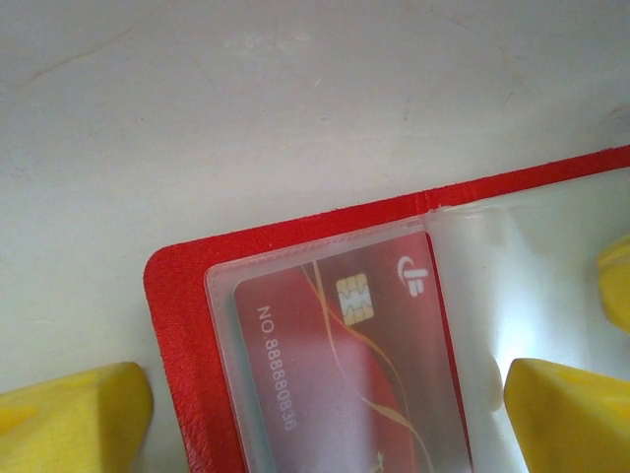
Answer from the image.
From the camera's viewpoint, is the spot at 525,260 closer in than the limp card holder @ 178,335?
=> no
